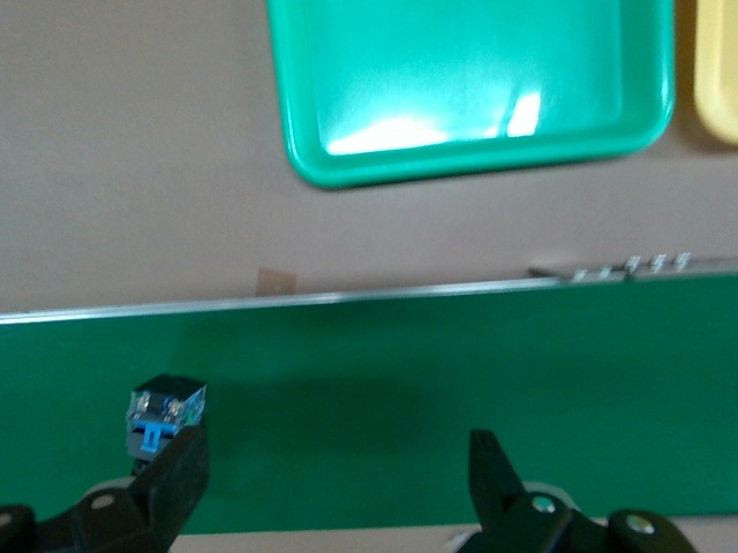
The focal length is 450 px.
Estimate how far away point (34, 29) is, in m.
0.314
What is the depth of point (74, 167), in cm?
32.7
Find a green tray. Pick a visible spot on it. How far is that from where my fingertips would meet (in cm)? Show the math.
Where the fingertips would meet: pixel (342, 440), depth ≈ 16.4 cm
Green tray: pixel (400, 89), depth ≈ 31.0 cm
Ahead = object depth - fingertip depth = 31.0 - 16.4 = 14.6 cm
Right of the fingertips ≈ 3.1 cm
Down from the fingertips ≈ -19.2 cm
Straight-line distance = √(ahead² + right² + down²) = √(14.6² + 3.1² + (-19.2)²) = 24.3 cm
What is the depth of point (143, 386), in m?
0.257
